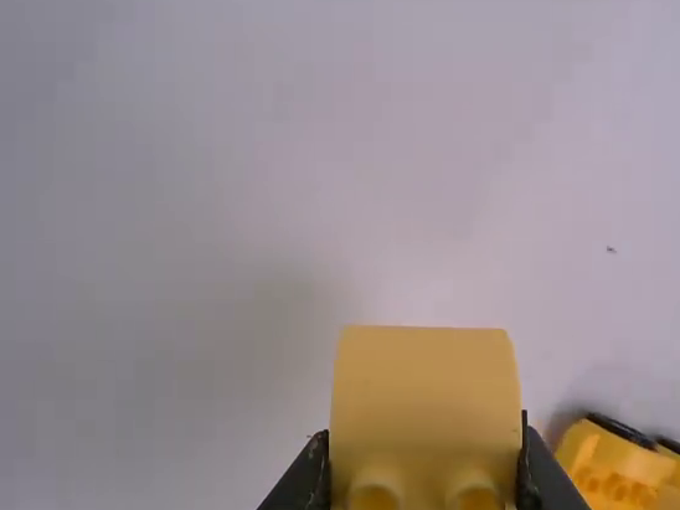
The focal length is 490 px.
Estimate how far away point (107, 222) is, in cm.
11.9
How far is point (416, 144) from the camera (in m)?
0.15
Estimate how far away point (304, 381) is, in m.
0.15
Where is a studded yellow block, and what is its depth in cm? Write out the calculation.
Location: (425, 416)
Opposite edges: (330, 452), (518, 452)
Apparent size = 518 - 330 = 188 px
Physical size ≈ 3.1 cm
Distance = focal length × physical size / apparent size = 490 × 3.1 / 188 = 8.1 cm
